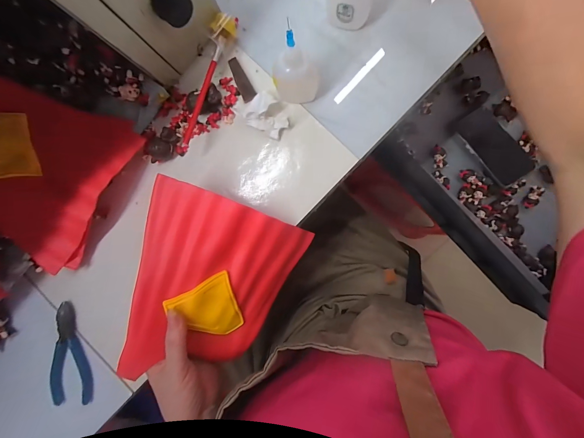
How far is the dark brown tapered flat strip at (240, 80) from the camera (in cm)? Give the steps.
Edges: (230, 59), (252, 100)
Real size across the view ≈ 5.3 cm
Apparent size = √((252 − 230)² + (100 − 59)²) = 47 px
Focal length ≈ 280 px
Depth = focal length × real size / apparent size = 280 × 5.3 / 47 = 31.6 cm
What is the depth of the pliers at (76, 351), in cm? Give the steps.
Edges: (61, 303), (63, 403)
Real size across the view ≈ 12.6 cm
Apparent size = √((63 − 61)² + (403 − 303)²) = 100 px
Depth = focal length × real size / apparent size = 280 × 12.6 / 100 = 35.3 cm
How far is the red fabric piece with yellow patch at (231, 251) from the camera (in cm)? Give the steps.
Edges: (197, 186), (129, 380)
Real size across the view ≈ 22.5 cm
Apparent size = √((197 − 129)² + (380 − 186)²) = 206 px
Depth = focal length × real size / apparent size = 280 × 22.5 / 206 = 30.6 cm
